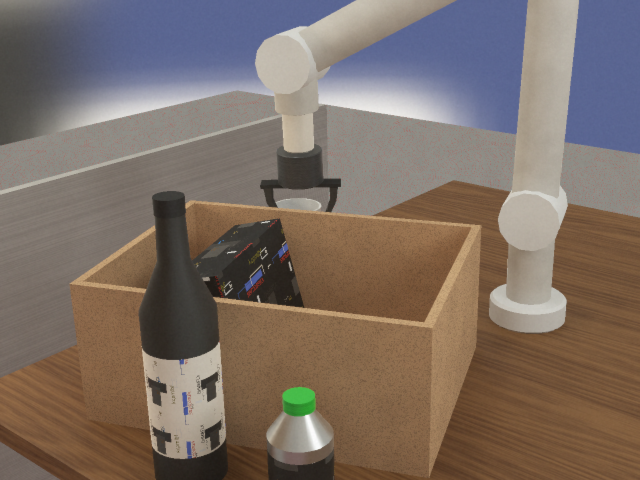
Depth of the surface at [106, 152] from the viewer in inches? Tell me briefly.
That's 223.4 in.
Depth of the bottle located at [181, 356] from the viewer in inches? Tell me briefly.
That's 33.8 in.
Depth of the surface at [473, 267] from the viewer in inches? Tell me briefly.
That's 43.3 in.
